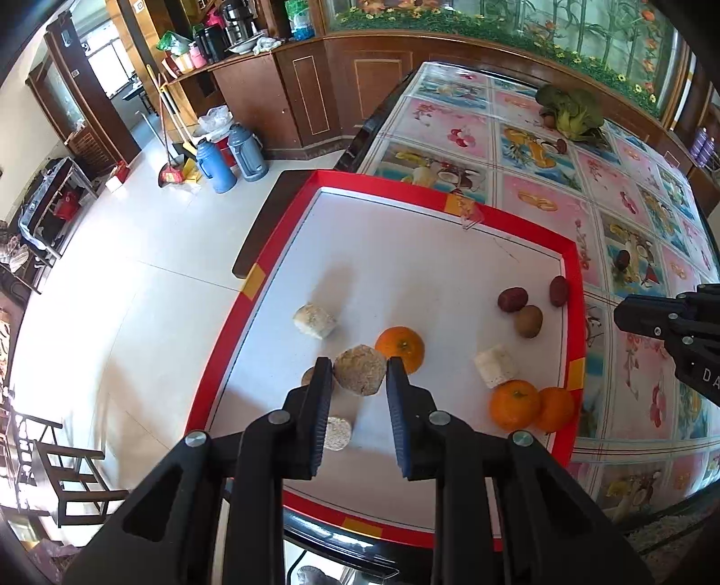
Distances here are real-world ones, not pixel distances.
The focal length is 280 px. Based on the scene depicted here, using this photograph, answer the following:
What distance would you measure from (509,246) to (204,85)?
2088 mm

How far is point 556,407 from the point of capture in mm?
139

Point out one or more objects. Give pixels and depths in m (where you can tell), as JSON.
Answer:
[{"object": "chair", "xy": [68, 477]}, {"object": "white cube", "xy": [495, 366], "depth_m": 0.160}, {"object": "kiwi", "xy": [528, 321], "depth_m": 0.178}, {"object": "rough beige chunk", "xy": [360, 370], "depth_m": 0.113}, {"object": "red-rimmed white tray", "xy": [387, 189], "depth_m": 0.239}]

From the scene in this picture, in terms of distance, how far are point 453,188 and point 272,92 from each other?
1316mm

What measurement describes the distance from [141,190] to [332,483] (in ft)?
8.567

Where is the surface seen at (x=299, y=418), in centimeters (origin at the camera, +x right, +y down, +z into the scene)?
(-1.8, 3.8, 7.9)

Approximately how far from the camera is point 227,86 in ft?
3.405

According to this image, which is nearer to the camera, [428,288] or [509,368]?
[509,368]

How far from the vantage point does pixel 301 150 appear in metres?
1.415

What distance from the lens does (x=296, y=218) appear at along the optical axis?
0.235 meters

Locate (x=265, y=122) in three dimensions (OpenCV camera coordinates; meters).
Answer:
(-0.513, -0.974, 1.261)

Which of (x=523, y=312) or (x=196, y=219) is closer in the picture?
(x=523, y=312)

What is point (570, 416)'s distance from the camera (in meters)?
0.136

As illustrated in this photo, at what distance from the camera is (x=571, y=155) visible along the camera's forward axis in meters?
0.294

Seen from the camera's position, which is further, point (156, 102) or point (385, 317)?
point (156, 102)

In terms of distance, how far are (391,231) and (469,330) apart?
107 mm

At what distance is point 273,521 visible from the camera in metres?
0.043

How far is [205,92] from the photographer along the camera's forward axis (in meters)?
1.287
